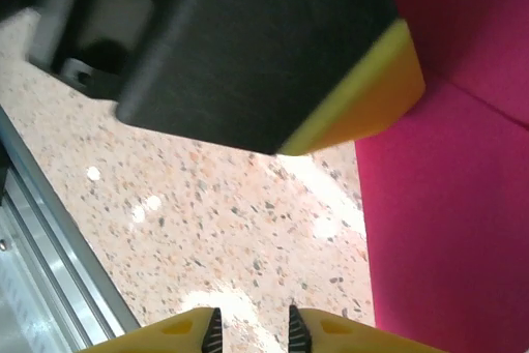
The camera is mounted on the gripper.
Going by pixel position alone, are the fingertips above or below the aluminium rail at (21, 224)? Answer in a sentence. The fingertips appear below the aluminium rail at (21, 224) in the photo.
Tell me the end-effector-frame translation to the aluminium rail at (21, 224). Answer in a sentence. Measured from the fingertips in the gripper's own frame, the aluminium rail at (21, 224) lies 17.9cm to the left, 9.8cm down and 19.4cm forward.
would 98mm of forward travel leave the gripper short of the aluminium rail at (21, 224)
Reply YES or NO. YES
